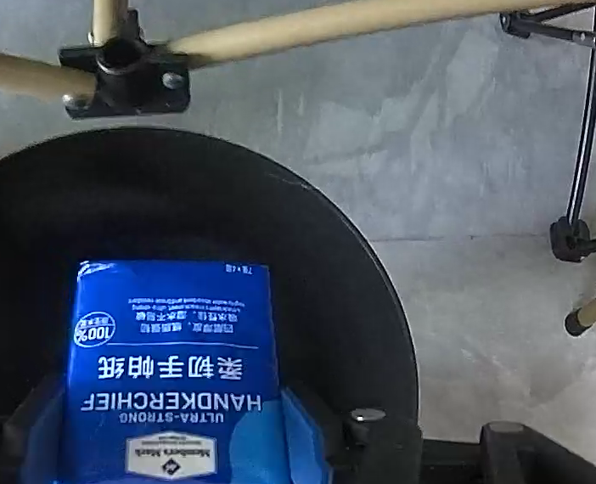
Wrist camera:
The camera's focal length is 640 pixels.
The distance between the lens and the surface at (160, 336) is 5.8 inches.
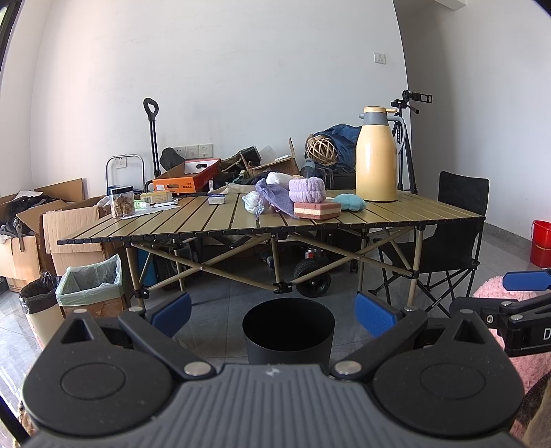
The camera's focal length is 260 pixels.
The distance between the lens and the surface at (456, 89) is 75.8 inches.
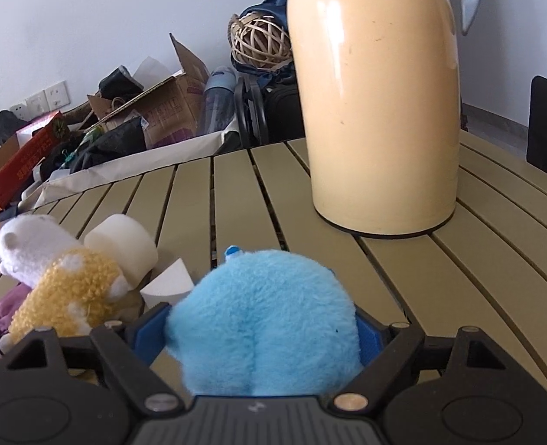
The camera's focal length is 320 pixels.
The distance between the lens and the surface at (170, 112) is 24.7 inches.
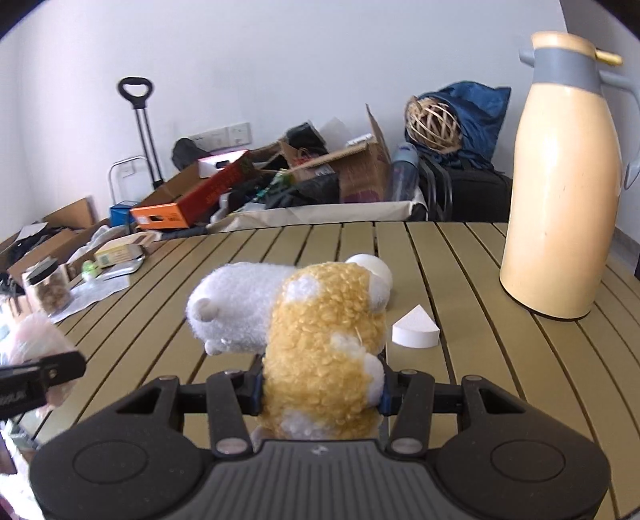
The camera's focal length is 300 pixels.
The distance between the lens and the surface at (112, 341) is 12.8 inches.
